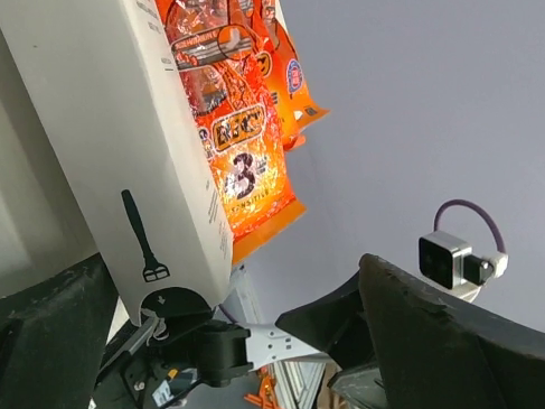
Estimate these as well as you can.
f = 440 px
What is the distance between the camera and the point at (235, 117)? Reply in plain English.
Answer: The distance between the lens and the point at (235, 117) is 19.7 cm.
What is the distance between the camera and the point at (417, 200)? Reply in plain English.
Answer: The distance between the lens and the point at (417, 200) is 77.8 cm.
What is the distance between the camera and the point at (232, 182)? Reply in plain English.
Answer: The distance between the lens and the point at (232, 182) is 19.9 cm.
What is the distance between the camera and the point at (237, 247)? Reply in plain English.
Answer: The distance between the lens and the point at (237, 247) is 20.6 cm.
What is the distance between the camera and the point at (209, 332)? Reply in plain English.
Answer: The distance between the lens and the point at (209, 332) is 61.2 cm.
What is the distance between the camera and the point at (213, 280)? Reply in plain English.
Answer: The distance between the lens and the point at (213, 280) is 13.0 cm.
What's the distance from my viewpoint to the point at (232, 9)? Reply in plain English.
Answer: Relative to the camera, the point at (232, 9) sits at a depth of 20.0 cm.
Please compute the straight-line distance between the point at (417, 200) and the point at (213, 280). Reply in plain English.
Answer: Measured in 3D, the distance from the point at (417, 200) to the point at (213, 280) is 70.3 cm.
